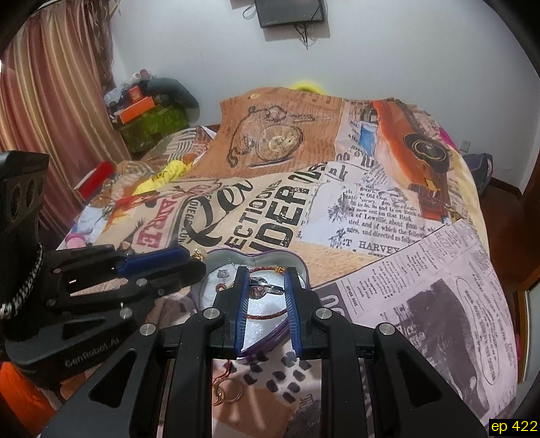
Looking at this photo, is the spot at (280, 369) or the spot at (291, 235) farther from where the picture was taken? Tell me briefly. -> The spot at (291, 235), I'd say.
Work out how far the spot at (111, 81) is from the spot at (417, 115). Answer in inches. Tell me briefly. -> Roughly 95.3 in.
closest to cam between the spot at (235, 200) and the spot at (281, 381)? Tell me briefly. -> the spot at (281, 381)
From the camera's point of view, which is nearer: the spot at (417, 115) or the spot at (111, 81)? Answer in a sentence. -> The spot at (417, 115) is closer to the camera.
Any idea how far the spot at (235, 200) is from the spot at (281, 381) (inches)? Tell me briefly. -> Around 10.5 in, point to point.
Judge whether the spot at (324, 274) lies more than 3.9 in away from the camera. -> Yes.
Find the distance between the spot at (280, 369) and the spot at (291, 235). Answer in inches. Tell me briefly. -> Approximately 5.8 in.
